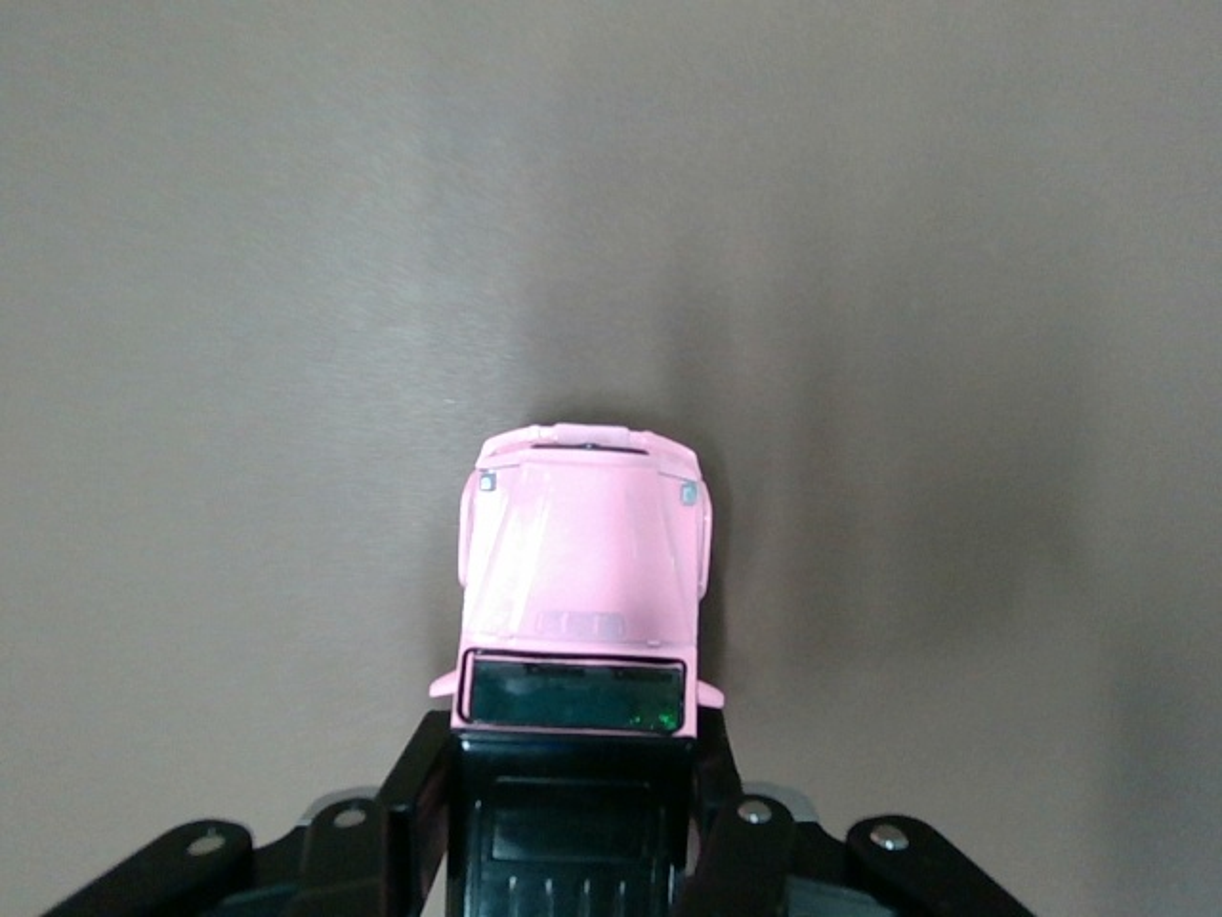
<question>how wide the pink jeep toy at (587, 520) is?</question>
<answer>48 millimeters</answer>
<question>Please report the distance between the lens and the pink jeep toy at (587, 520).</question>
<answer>142 millimeters</answer>
